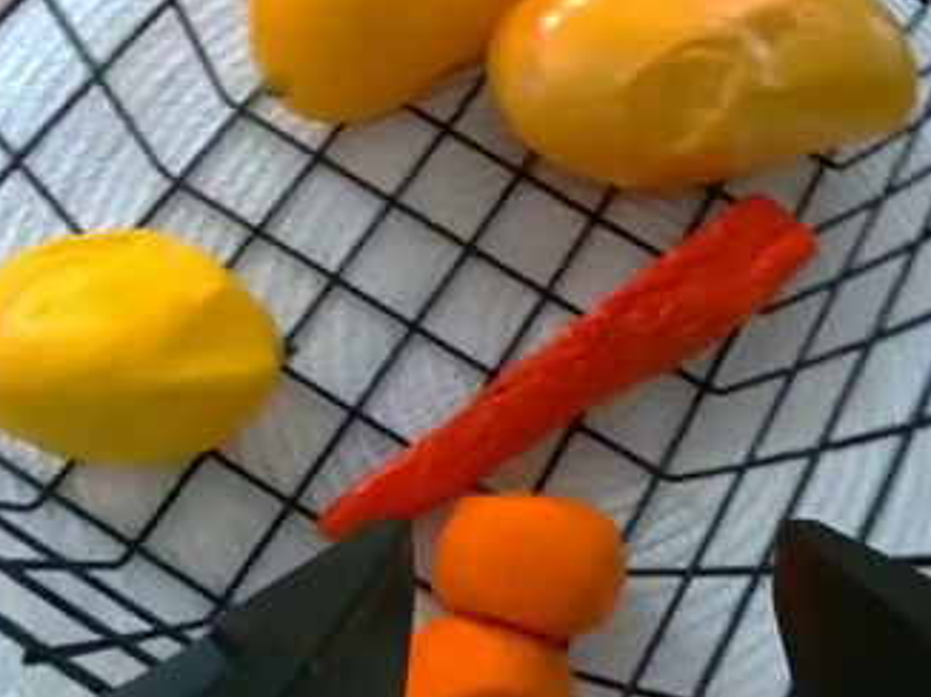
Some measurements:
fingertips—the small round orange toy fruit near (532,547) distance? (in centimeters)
8.7 centimeters
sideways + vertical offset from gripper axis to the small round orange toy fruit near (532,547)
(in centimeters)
1.0 centimeters left, 4.0 centimeters down
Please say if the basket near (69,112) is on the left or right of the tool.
left
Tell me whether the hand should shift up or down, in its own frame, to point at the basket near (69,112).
up
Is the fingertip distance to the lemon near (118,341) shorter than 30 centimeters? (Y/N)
Y
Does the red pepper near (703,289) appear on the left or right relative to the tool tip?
right
